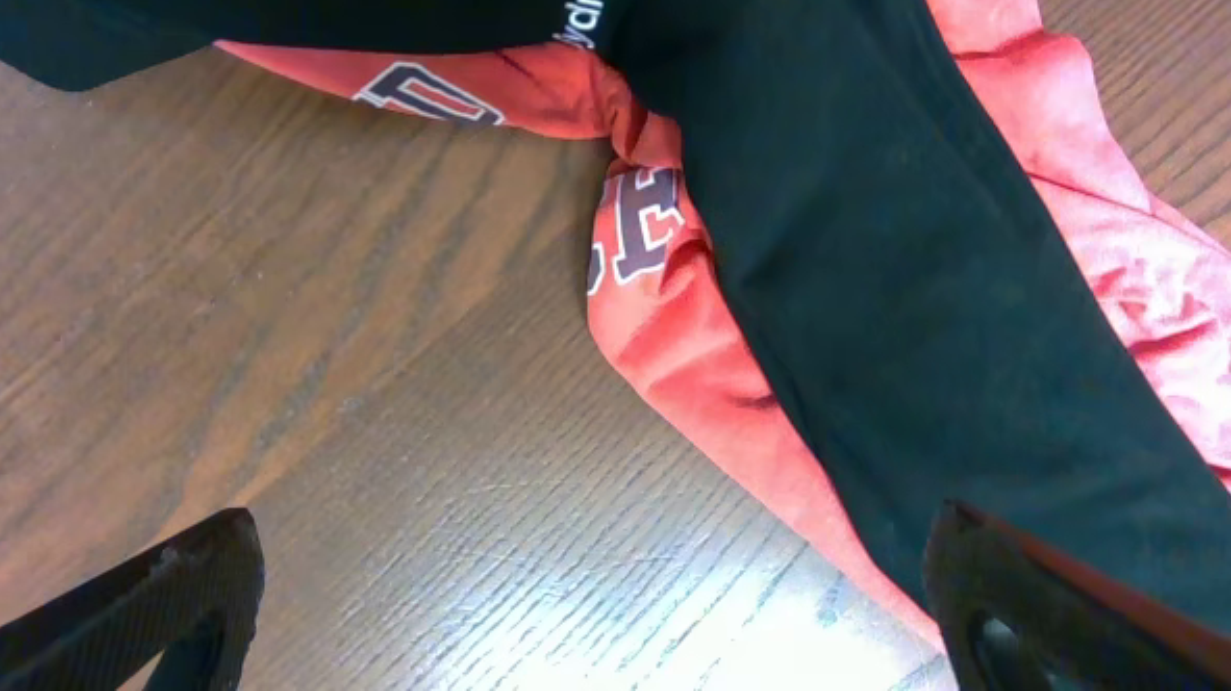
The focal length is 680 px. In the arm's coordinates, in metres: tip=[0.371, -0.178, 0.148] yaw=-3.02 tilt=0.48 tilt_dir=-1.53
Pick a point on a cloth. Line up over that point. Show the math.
Cloth: at (1169, 284)
Going straight down, the gripper lands at: (570, 429)
Offset right in the image ≈ 0.222 m
Offset up in the image ≈ 0.055 m
Image right, in the arm's axes = (cos(yaw), sin(yaw)) = (cos(-3.02), sin(-3.02)) = (-0.993, -0.121)
Image up, in the arm's axes = (-sin(yaw), cos(yaw)) = (0.121, -0.993)
Move = offset right * image right + offset up * image up = 0.222 * (-0.993, -0.121) + 0.055 * (0.121, -0.993) = (-0.214, -0.081) m
Target = tip + move = (0.371, -0.178) + (-0.214, -0.081) = (0.157, -0.259) m
Length of the move = sqrt((-0.214)^2 + (-0.081)^2) = 0.229 m
Lined up before the move (within 0.02 m)? 0.229 >= 0.02, so no
